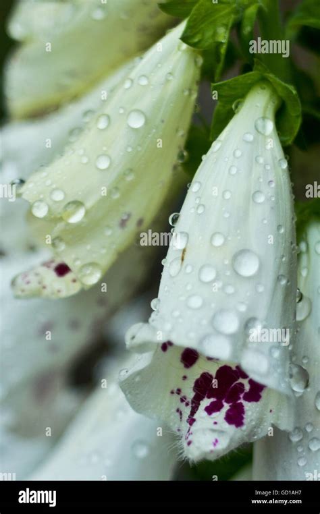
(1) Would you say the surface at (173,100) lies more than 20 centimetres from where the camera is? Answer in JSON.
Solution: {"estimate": false}
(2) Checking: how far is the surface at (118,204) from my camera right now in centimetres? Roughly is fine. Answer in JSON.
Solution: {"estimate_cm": 16}
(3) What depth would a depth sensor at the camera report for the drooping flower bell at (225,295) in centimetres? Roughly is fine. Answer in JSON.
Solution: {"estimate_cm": 14}
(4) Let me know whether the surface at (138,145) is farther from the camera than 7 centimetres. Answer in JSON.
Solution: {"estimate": true}
